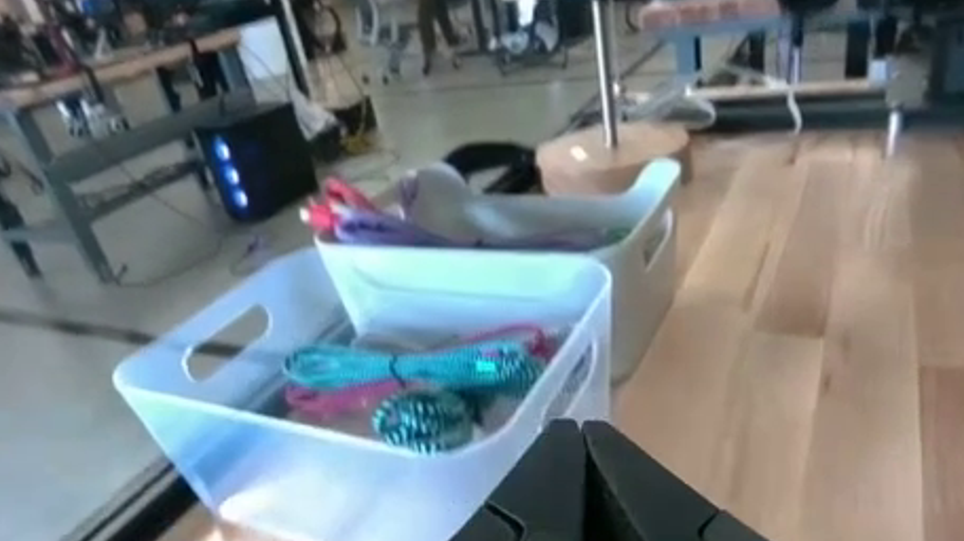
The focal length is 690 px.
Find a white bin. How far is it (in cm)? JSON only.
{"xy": [343, 495], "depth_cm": 25.6}
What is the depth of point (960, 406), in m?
0.312
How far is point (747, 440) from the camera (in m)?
0.318
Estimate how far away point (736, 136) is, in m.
0.696
